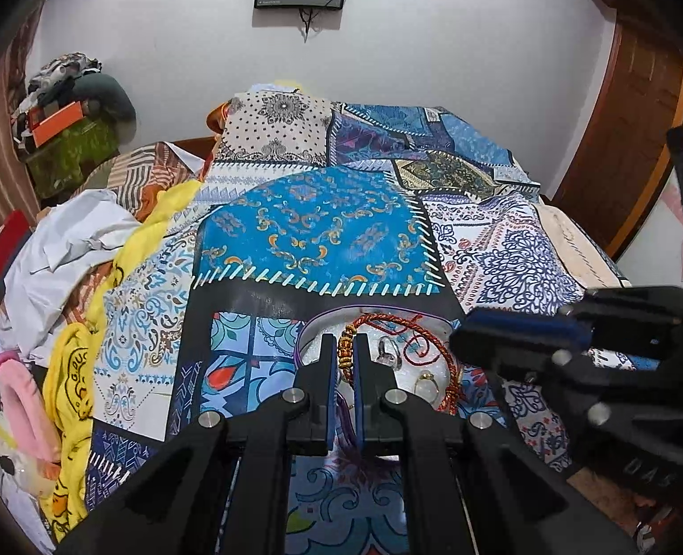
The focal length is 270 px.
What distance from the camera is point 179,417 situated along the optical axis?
0.452 ft

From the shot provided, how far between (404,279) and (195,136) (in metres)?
1.508

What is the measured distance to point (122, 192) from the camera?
23.58 inches

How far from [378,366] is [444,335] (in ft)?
0.286

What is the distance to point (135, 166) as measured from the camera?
653mm

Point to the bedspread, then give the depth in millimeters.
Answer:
(314, 227), 259 millimeters

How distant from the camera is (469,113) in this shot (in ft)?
4.205

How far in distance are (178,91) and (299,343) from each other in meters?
1.534

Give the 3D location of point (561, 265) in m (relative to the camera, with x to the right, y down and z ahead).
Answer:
(0.244, -0.012, 0.232)

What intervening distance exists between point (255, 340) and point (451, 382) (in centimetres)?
12.7

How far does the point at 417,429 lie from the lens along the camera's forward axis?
0.064m

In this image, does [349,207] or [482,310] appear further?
[349,207]

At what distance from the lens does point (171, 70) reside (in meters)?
0.873

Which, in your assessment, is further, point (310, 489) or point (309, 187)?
point (309, 187)

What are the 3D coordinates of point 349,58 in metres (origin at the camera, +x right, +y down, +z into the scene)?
(0.034, -1.072, 1.024)

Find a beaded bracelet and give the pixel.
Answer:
[345, 356]

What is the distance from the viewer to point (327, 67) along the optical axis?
3.460ft

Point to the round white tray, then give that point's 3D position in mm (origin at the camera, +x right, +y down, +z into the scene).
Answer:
[434, 379], at (57, 62, 151)

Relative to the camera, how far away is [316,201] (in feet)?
0.924

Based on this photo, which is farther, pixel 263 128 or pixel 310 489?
pixel 263 128
